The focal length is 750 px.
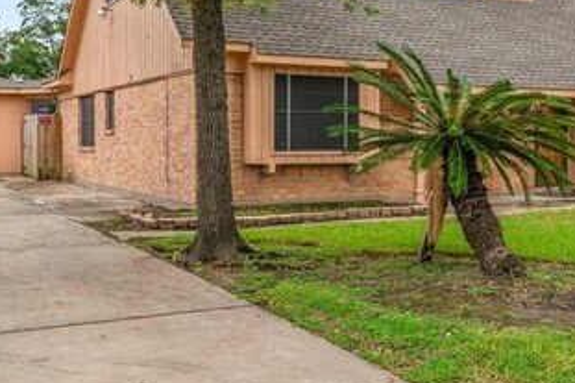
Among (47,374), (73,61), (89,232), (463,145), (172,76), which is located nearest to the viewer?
(47,374)

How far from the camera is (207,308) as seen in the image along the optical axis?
600cm

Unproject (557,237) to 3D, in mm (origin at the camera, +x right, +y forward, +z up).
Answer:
(3384, 9216, -577)

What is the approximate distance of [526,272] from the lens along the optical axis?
688 cm

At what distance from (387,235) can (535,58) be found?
301 inches

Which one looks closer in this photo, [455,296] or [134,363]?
[134,363]

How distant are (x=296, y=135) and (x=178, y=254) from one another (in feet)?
15.9

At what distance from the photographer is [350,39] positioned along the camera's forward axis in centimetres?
1340

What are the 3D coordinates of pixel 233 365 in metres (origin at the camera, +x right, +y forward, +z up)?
(-0.31, 4.57, -1.03)

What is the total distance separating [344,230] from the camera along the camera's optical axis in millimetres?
10293

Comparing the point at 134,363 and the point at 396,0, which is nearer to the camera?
the point at 134,363

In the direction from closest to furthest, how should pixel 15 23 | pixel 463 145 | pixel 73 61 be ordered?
pixel 463 145, pixel 73 61, pixel 15 23

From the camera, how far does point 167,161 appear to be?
14000mm

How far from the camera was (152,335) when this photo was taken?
206 inches

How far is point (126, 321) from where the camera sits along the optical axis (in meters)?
5.61

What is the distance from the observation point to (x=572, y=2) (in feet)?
60.0

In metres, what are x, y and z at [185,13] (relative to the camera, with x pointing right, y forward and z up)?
(-1.71, 12.56, 3.01)

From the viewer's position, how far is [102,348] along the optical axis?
494 centimetres

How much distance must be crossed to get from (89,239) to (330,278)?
3.84m

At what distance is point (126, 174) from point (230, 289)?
10.2m

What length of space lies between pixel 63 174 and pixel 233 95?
9.95 m

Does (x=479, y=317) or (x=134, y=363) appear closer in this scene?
(x=134, y=363)

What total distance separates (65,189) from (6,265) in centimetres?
1008
